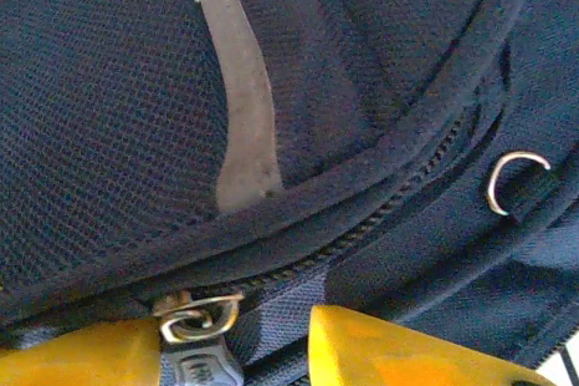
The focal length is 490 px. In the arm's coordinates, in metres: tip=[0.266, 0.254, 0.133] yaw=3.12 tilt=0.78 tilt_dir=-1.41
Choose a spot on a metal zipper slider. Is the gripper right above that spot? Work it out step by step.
Metal zipper slider: pixel (193, 325)
Going straight down, the gripper lands at: (232, 337)
Gap right in the picture ≈ -0.005 m
Gap up in the picture ≈ 0.003 m
Picture right, in the arm's axes = (cos(yaw), sin(yaw)) = (cos(3.12), sin(3.12)) = (-1.000, 0.022)
Picture up, in the arm's axes = (-sin(yaw), cos(yaw)) = (-0.022, -1.000)
Move = gap right × picture right + gap up × picture up = -0.005 × (-1.000, 0.022) + 0.003 × (-0.022, -1.000) = (0.005, -0.003) m
Target = tip + move = (0.266, 0.254) + (0.005, -0.003) = (0.271, 0.251) m
Length of the move = √(0.005² + (-0.003)²) = 0.006 m
Lined up (within 0.02 m)? 0.006 < 0.02, so yes
